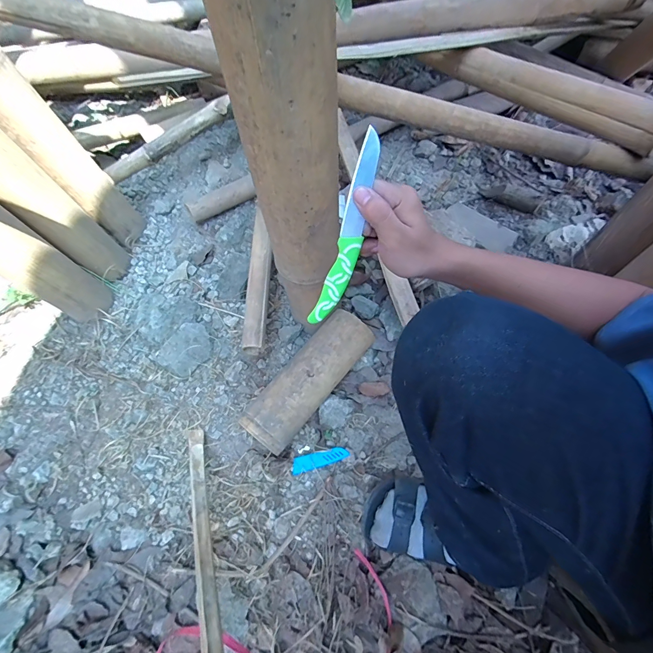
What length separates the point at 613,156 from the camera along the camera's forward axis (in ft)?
1.764

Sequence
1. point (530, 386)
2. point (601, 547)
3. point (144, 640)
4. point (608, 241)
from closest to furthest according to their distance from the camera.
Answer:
point (530, 386)
point (601, 547)
point (144, 640)
point (608, 241)

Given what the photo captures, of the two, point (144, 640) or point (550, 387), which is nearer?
point (550, 387)

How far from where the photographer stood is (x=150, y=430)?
2.043 feet

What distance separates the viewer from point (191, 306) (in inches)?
27.06

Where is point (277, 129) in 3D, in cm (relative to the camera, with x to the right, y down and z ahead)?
(-4.5, -17.9, 31.7)

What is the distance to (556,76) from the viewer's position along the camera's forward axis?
0.588 metres

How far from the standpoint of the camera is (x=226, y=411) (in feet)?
2.079

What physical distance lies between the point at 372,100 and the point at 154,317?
52.4 centimetres

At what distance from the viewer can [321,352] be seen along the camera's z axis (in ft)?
1.915

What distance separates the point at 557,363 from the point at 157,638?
664mm

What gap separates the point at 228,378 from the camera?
0.641m

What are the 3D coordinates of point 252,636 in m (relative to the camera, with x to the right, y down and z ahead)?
(-0.109, 0.455, 0.502)

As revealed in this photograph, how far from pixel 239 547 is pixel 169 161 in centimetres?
90.1

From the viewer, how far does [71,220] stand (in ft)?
1.960

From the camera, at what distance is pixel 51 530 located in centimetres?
57.5

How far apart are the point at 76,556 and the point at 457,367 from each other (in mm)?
692

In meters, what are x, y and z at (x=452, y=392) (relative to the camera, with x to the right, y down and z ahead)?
(0.079, 0.042, 0.219)

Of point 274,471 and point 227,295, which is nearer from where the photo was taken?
point 274,471

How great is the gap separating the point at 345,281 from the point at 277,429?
303mm

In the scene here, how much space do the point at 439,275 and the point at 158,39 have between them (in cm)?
48.0

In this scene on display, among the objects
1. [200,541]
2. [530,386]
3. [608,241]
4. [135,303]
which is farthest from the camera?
[135,303]

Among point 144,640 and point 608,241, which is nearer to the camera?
point 144,640
